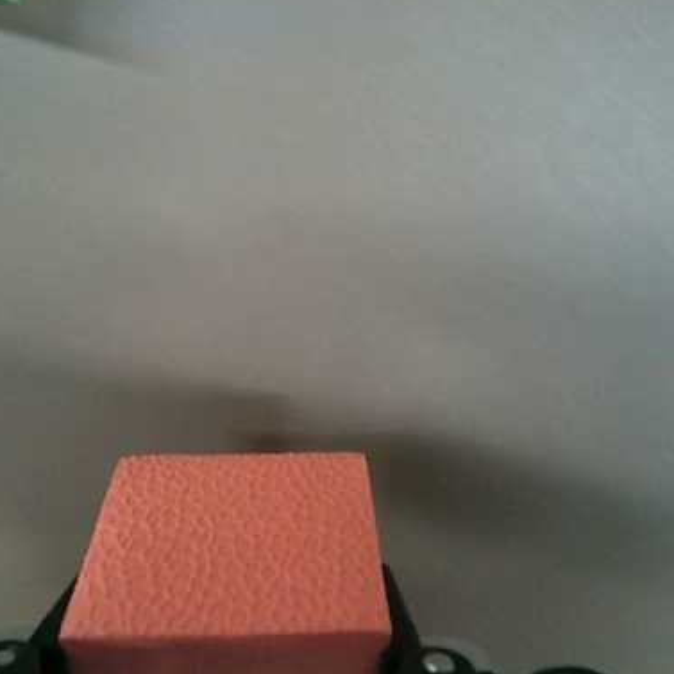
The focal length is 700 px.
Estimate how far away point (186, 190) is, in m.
0.19
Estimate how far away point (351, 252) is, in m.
0.20
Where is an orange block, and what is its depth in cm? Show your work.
Location: (226, 630)
Opposite edges: (67, 615), (387, 615)
Size in pixels = 387 - 67 = 320 px
Physical size ≈ 5.5 cm
Depth = focal length * physical size / size in pixels = 700 * 5.5 / 320 = 12.0 cm
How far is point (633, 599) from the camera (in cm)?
23.3
